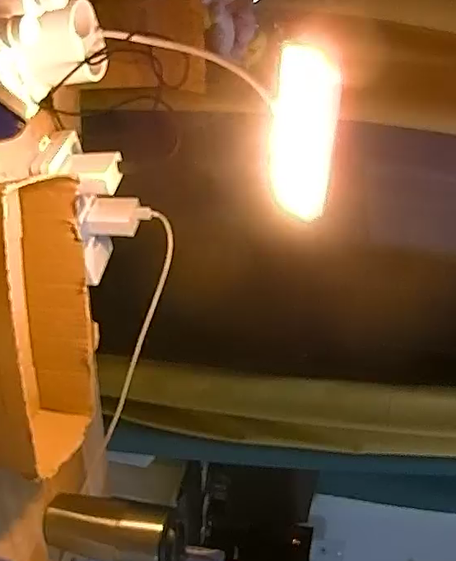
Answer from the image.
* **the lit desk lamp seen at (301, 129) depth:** 32.9cm.
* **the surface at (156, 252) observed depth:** 105.7cm.
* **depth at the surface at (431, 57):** 58.6cm.
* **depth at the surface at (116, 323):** 117.3cm.
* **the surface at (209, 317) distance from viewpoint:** 119.0cm.
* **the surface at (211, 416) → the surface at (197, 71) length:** 87.1cm.
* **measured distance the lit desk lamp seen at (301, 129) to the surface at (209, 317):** 88.6cm.
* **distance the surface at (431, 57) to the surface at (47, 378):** 62.2cm.
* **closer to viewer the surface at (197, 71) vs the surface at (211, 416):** The surface at (197, 71).
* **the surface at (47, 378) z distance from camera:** 50.6cm.
